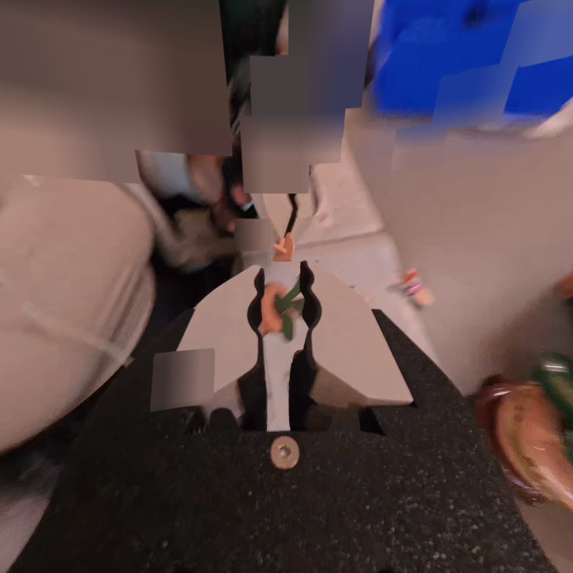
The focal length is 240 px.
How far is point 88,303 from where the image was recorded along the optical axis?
0.196 metres

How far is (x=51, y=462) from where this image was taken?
23.5 centimetres

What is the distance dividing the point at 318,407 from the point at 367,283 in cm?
14.4

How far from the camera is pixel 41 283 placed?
16.9cm

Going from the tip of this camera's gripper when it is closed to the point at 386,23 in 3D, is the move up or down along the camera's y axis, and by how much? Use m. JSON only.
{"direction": "up", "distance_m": 0.431}

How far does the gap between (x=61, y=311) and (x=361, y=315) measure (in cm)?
21.5

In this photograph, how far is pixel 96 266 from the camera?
0.203m

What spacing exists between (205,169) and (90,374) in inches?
8.24

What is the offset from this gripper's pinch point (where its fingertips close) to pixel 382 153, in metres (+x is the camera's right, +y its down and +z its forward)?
(0.148, -0.192, 0.223)

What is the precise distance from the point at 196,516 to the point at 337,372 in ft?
0.145

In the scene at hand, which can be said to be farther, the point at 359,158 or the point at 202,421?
the point at 359,158

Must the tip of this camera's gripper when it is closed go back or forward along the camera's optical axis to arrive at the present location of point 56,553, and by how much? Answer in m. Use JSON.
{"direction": "back", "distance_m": 0.104}

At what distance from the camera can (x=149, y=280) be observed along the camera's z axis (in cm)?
27.9

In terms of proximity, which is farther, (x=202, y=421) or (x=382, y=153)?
(x=382, y=153)

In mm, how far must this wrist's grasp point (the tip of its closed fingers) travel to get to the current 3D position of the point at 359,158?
307

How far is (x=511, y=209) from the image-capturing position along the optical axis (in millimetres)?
318

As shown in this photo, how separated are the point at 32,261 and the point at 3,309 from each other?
0.035 metres

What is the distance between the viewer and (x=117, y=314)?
0.736 ft

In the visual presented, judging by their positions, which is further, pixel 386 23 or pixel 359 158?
pixel 386 23

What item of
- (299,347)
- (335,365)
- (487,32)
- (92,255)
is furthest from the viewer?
(487,32)

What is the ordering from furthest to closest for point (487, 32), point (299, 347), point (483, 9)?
1. point (483, 9)
2. point (487, 32)
3. point (299, 347)

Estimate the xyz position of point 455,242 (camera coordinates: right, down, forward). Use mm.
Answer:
(211, -55, 301)

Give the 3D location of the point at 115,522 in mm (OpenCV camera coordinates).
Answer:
(-29, 40, 40)

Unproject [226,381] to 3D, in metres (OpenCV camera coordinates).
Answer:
(-0.017, 0.026, 0.067)

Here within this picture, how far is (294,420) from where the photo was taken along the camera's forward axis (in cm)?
22.2

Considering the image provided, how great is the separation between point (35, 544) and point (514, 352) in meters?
0.343

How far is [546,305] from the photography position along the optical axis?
0.265m
